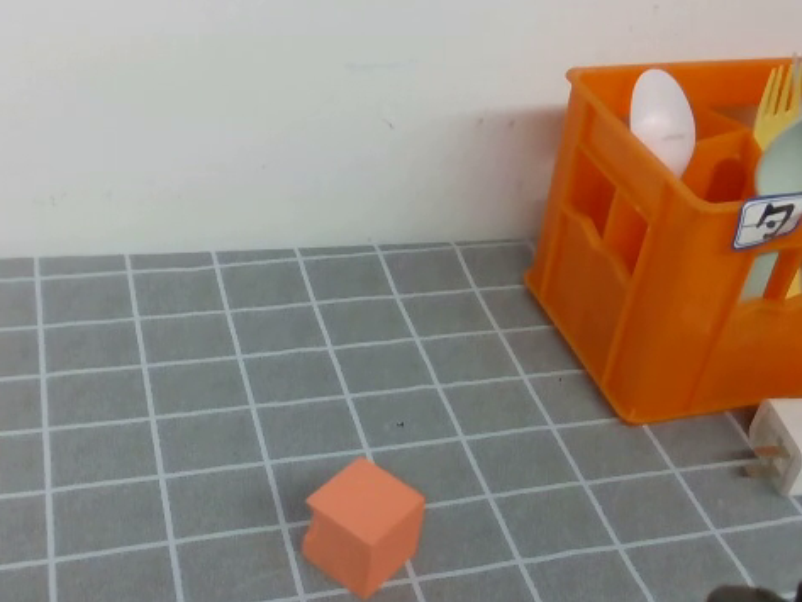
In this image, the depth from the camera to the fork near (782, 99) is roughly 21.4 inches.
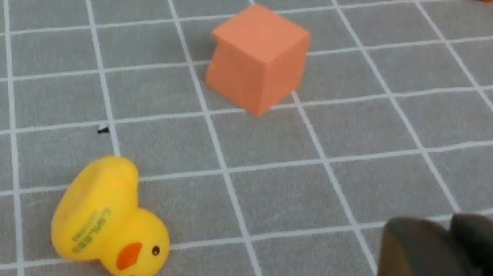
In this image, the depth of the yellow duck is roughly 12.6 inches.
